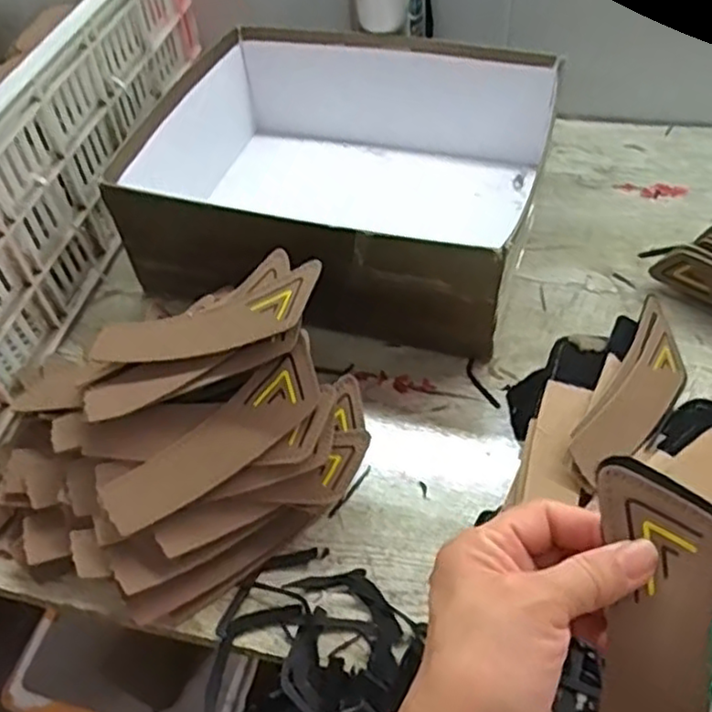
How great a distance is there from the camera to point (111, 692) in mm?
902

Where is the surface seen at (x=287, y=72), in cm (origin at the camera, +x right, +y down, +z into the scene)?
(-7.1, -29.2, 72.9)

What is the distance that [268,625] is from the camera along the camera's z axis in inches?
16.77

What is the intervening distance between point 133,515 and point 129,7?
484mm

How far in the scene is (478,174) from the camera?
70.2 centimetres

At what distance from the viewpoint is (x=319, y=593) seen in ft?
1.433

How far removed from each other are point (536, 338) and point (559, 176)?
0.722 feet

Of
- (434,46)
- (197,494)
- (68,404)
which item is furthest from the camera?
(434,46)

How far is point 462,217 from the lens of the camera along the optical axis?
68.7cm

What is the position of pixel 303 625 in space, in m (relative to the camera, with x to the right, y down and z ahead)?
(-0.031, 0.163, 0.420)

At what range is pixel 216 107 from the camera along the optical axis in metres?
0.700

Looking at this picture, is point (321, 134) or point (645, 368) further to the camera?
point (321, 134)

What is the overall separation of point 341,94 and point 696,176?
364mm

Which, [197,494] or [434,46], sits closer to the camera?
[197,494]

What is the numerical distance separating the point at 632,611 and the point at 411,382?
291 mm

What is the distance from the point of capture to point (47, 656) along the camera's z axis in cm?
82.1

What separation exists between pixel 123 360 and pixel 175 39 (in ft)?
1.500

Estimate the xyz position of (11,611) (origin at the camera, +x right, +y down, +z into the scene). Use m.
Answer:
(-0.415, 0.307, 0.844)

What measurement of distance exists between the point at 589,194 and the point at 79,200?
0.474 m

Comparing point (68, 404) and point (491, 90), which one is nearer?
point (68, 404)

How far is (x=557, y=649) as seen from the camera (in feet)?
0.799

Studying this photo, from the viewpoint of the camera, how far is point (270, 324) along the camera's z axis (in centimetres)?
42.1

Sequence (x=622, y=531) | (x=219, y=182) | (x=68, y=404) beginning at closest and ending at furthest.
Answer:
(x=622, y=531)
(x=68, y=404)
(x=219, y=182)
